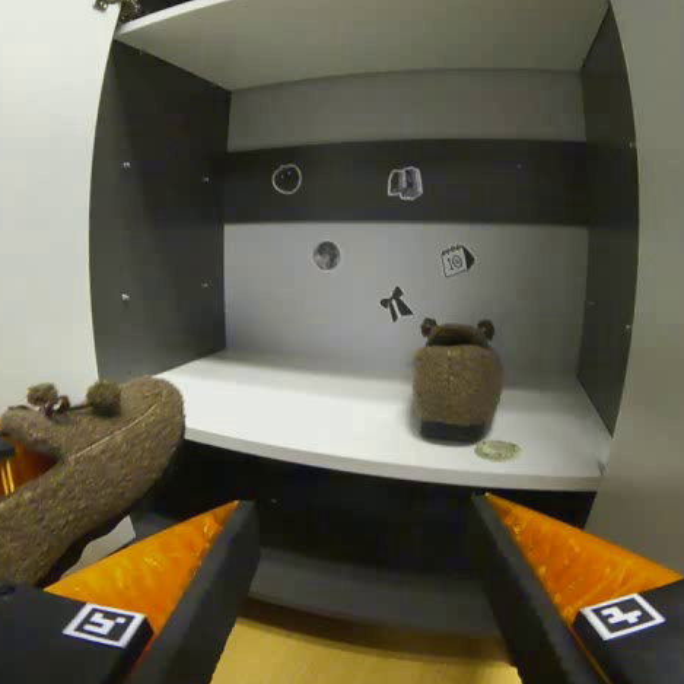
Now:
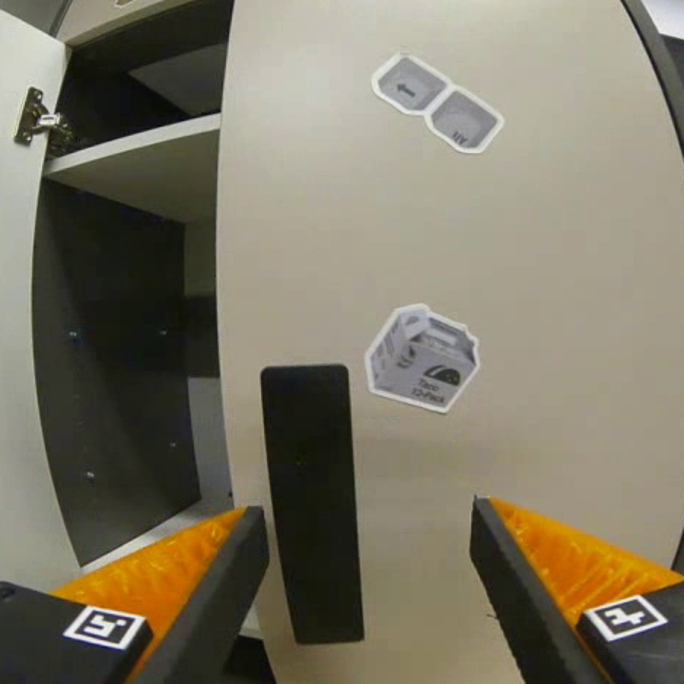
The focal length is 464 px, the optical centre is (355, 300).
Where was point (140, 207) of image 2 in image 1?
[193, 72]
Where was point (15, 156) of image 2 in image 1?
[93, 19]
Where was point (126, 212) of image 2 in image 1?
[180, 74]
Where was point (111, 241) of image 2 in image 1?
[167, 98]
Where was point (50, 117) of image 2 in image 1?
out of view
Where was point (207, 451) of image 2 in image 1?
[235, 291]
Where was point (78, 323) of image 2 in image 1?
[132, 160]
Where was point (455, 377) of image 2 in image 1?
moved
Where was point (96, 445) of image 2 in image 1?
[135, 271]
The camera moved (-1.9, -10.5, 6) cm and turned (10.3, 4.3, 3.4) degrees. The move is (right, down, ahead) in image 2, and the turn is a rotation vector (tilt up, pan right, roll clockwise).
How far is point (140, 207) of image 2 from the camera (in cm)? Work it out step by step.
In image 1: (193, 72)
Lens distortion: too large to triangulate
Estimated depth ≈ 50.3 cm
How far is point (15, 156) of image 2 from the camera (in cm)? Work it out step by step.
In image 1: (93, 19)
Lens distortion: too large to triangulate
Estimated depth ≈ 30.6 cm
